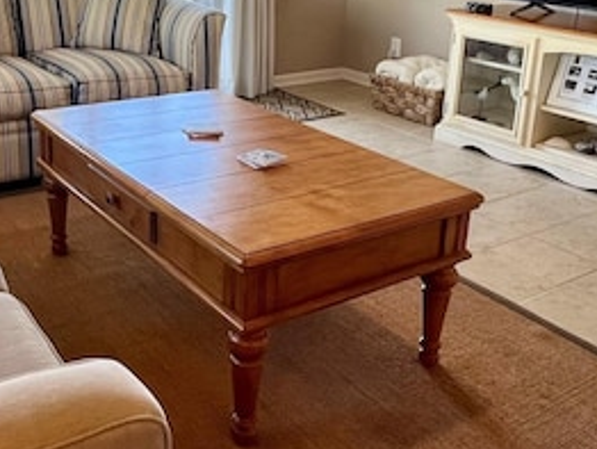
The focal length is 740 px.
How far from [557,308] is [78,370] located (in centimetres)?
187

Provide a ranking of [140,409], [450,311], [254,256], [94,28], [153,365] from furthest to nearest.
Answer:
[94,28]
[450,311]
[153,365]
[254,256]
[140,409]

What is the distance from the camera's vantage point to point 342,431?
1.83 meters

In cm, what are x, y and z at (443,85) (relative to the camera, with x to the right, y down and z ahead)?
(79, -78, 415)

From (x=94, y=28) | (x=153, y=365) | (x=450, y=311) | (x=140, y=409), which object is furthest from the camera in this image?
(x=94, y=28)

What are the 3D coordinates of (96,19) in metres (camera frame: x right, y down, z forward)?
(-0.96, -0.97, 3.34)

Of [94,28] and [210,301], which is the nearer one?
[210,301]

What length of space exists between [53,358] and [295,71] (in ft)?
13.1

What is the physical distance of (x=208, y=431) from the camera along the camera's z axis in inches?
69.7

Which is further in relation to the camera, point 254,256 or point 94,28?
point 94,28

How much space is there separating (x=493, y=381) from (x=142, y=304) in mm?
1005

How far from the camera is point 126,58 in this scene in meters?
3.19

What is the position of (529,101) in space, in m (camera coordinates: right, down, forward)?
(1.06, -0.59, 3.55)

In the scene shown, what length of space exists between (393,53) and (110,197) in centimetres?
314

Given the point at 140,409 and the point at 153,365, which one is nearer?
the point at 140,409

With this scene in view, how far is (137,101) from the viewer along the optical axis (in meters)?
2.52

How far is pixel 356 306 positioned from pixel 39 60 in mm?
1785

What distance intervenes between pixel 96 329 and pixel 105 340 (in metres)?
0.07

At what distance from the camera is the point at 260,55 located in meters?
4.61

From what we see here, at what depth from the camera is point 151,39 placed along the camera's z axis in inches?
131

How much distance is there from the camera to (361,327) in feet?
7.41

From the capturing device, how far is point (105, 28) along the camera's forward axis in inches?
131

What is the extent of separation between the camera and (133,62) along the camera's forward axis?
3138mm
